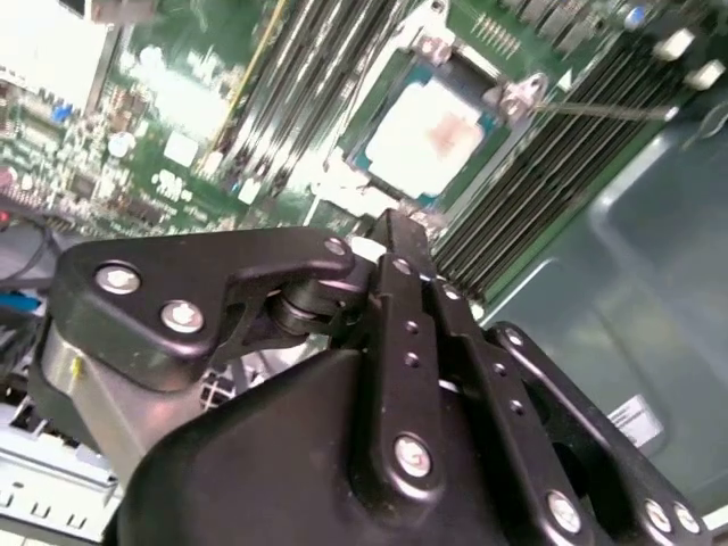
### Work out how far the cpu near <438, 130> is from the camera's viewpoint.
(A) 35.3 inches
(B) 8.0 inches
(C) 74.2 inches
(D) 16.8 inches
(B)

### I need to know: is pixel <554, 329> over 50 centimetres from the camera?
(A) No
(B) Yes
(A)

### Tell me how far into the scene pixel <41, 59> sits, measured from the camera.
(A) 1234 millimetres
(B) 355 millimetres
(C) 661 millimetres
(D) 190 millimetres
(D)

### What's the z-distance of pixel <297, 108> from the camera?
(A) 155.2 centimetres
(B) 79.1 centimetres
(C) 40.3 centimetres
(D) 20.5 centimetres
(D)

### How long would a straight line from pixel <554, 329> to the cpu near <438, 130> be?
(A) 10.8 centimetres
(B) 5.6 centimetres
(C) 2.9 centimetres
(A)

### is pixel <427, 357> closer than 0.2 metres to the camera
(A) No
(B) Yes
(B)

